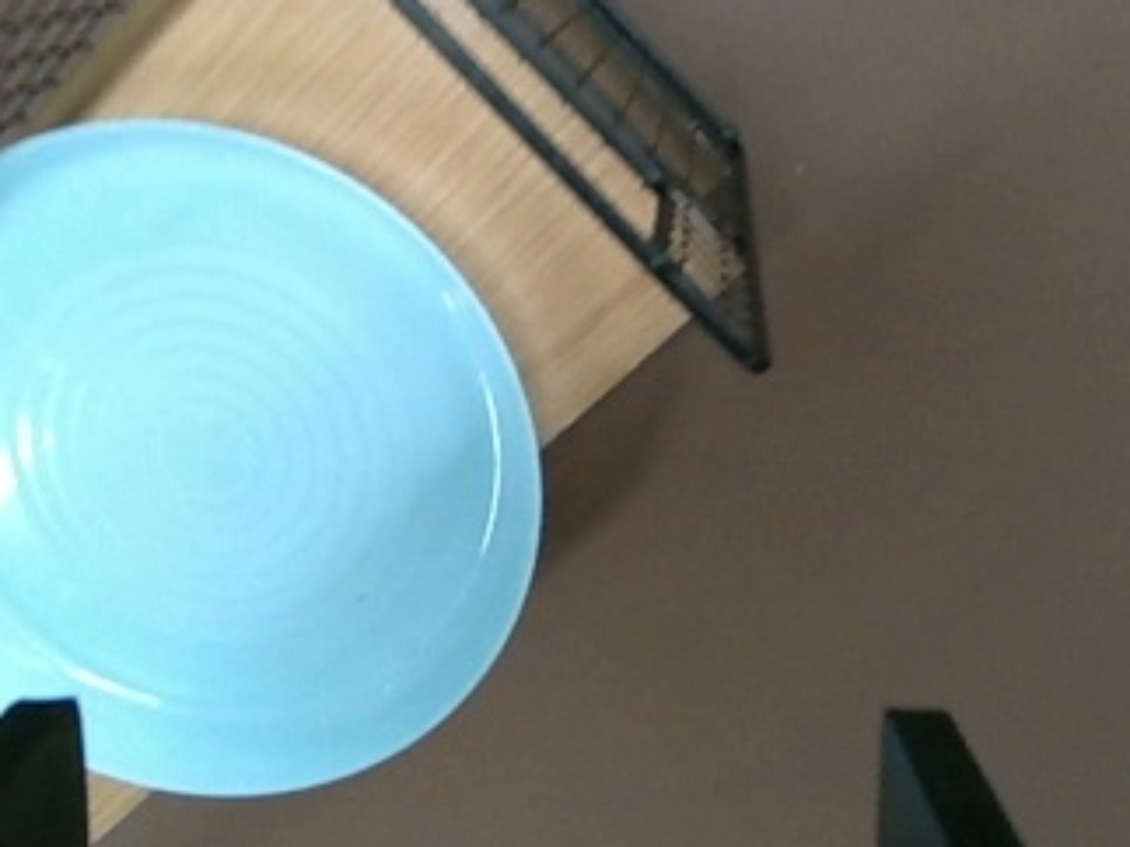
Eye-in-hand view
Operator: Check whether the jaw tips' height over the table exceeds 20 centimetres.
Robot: Yes
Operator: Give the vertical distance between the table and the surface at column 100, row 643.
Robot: 19.2 centimetres
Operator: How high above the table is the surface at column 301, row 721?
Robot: 19.5 centimetres
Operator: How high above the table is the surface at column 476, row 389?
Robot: 18.5 centimetres
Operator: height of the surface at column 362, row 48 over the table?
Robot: 15.7 centimetres
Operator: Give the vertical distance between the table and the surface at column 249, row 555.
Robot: 18.9 centimetres
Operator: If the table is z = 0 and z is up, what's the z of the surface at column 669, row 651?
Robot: 0.0 centimetres
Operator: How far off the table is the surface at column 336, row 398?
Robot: 18.6 centimetres
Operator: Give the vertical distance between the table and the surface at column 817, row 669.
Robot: 0.0 centimetres
